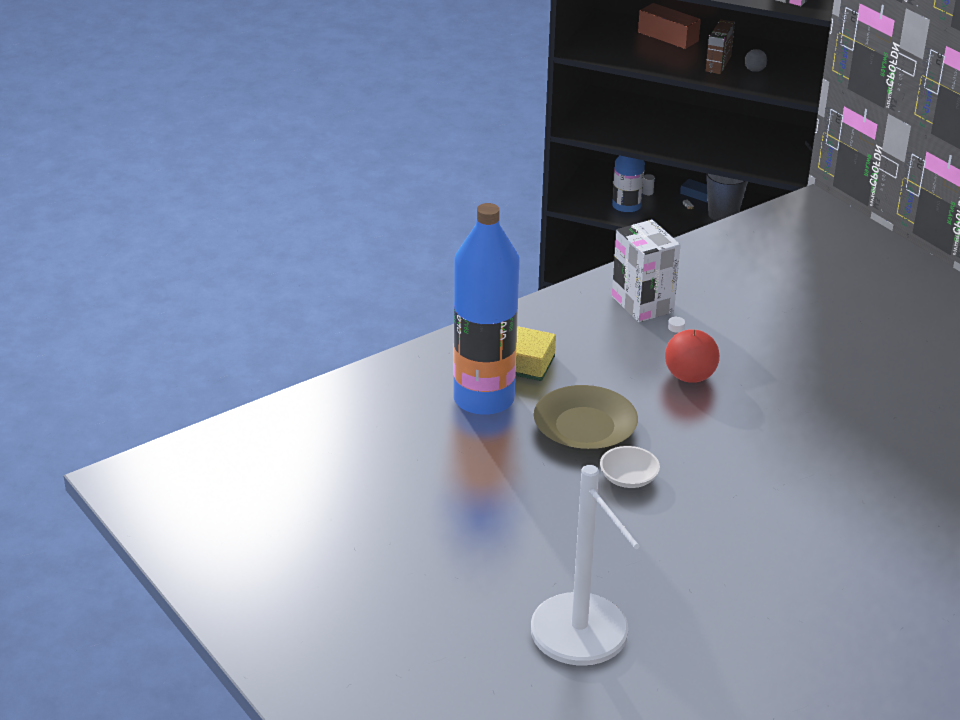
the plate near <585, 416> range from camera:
2.52 metres
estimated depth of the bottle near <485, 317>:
2.43 metres
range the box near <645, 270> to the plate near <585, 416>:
0.28 metres
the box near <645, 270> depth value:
2.67 metres
